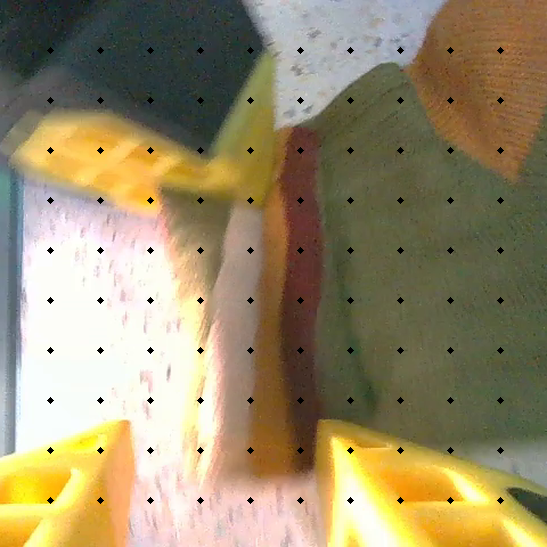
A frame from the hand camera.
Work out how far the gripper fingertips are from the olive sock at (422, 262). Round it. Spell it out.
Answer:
Six centimetres
